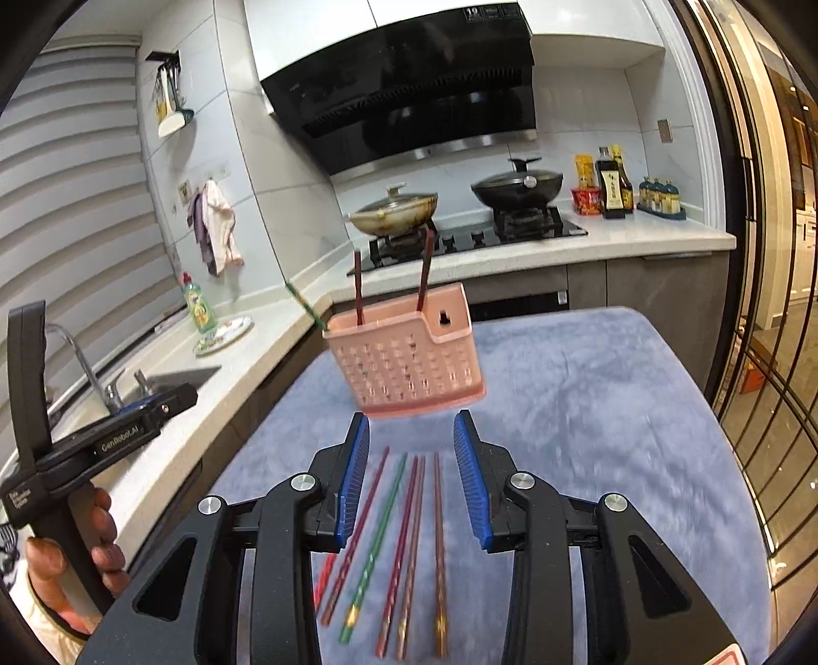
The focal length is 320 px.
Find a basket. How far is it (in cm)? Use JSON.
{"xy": [410, 361], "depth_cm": 39.8}
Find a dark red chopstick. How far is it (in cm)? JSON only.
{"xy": [393, 580], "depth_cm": 22.7}
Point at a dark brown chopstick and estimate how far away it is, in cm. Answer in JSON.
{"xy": [359, 296], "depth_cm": 42.9}
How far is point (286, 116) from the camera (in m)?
0.851
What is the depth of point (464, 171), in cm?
117.1
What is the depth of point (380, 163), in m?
1.164
